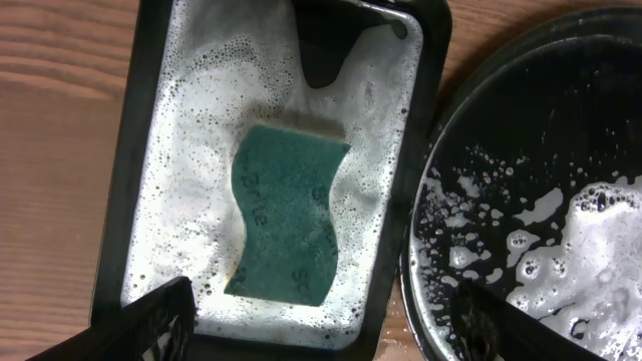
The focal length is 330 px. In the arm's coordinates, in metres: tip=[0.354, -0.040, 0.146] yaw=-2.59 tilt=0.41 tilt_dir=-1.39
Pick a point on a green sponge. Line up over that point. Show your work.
Green sponge: pixel (286, 163)
Spot straight below the gripper: (292, 217)
Gap right in the picture ≈ -0.005 m
Gap up in the picture ≈ 0.036 m
Picture right, in the arm's axes = (cos(yaw), sin(yaw)) = (cos(-2.59), sin(-2.59)) = (-0.852, -0.524)
Picture up, in the arm's axes = (-sin(yaw), cos(yaw)) = (0.524, -0.852)
Move = gap right × picture right + gap up × picture up = -0.005 × (-0.852, -0.524) + 0.036 × (0.524, -0.852) = (0.023, -0.028) m
New position = tip + move = (0.354, -0.040) + (0.023, -0.028) = (0.377, -0.068) m
Distance to move = √(0.023² + (-0.028)²) = 0.036 m
Lined up already (within 0.02 m)? 0.036 ≥ 0.02, so no
